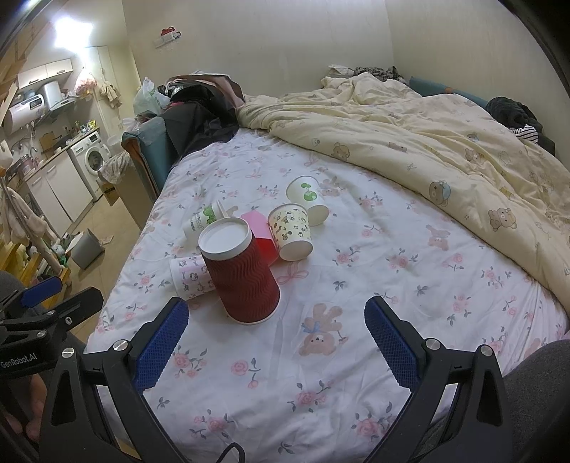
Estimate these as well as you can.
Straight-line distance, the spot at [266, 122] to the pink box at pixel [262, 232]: 0.654m.
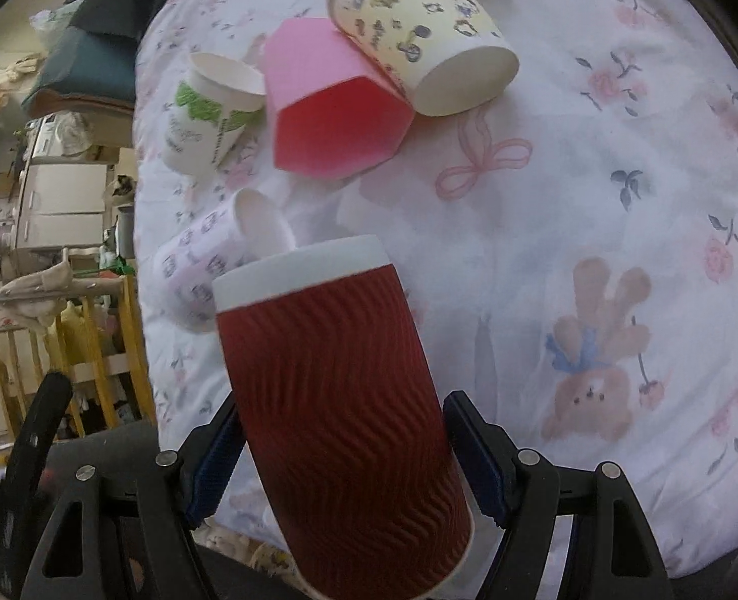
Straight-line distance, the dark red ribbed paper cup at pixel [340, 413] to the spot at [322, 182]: 0.138m.
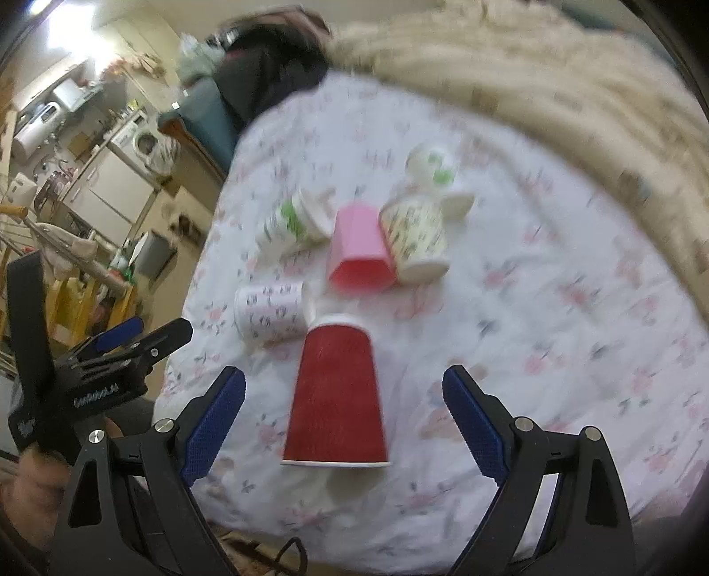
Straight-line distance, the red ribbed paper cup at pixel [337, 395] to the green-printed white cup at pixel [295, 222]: 0.202m.
